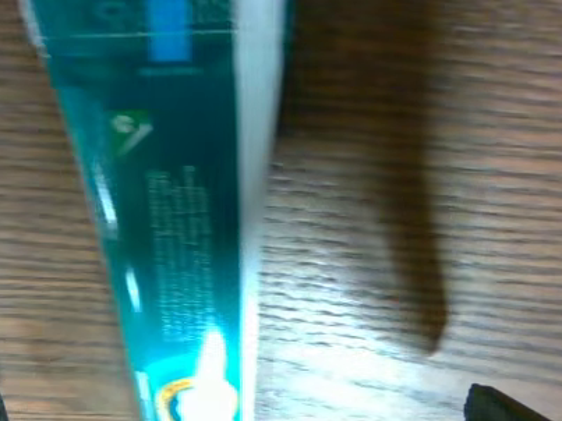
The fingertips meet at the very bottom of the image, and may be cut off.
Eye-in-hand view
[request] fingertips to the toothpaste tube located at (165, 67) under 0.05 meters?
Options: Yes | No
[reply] No
